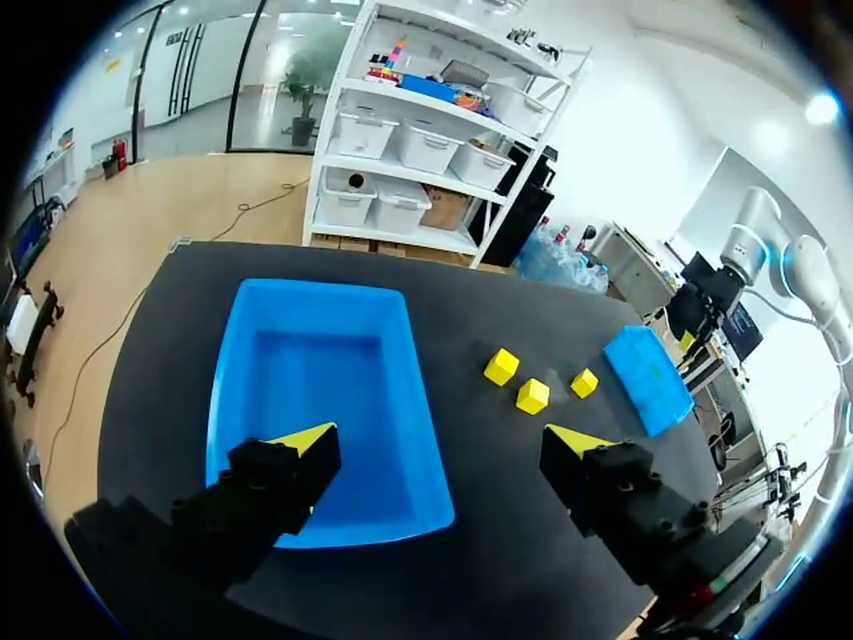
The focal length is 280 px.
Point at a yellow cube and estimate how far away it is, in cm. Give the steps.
Pixel: (501, 367)
Edge pixels: (493, 380), (511, 354)
Size in pixels = sqrt((511 - 493)**2 + (380 - 354)**2) = 32 px
Actual size ~ 4.1 cm
Depth = focal length * actual size / size in pixels = 280 * 4.1 / 32 = 35.9 cm
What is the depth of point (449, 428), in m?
0.289
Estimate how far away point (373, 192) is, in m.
1.335
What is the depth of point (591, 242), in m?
2.522
